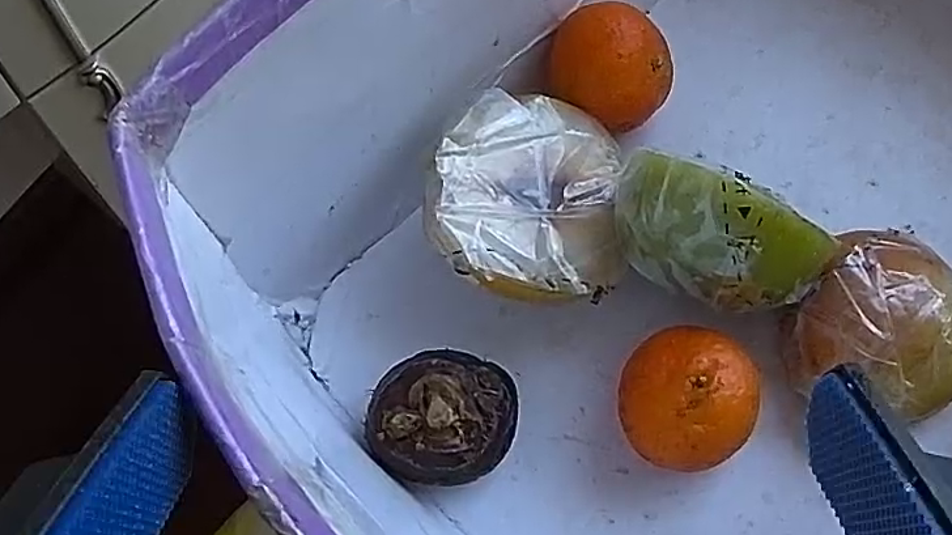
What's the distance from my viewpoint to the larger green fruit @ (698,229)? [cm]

19.6 cm

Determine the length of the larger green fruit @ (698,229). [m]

0.058 m

